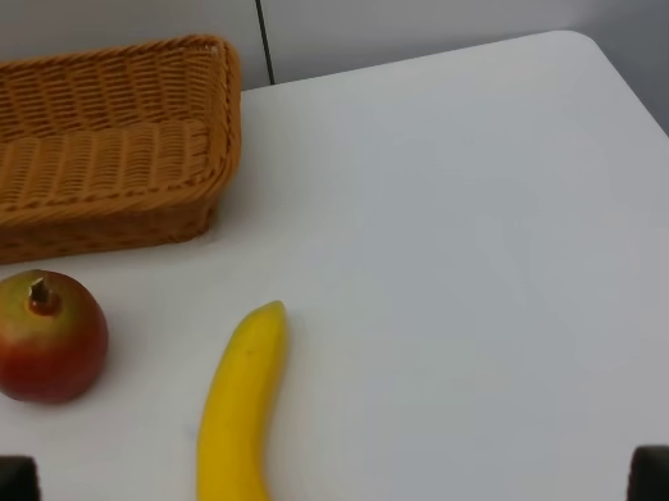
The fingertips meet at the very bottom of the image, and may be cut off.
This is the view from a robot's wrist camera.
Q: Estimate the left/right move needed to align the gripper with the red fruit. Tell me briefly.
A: Should be 0.15 metres to the left.
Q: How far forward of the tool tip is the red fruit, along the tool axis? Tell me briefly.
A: Roughly 0.27 metres ahead of the tips.
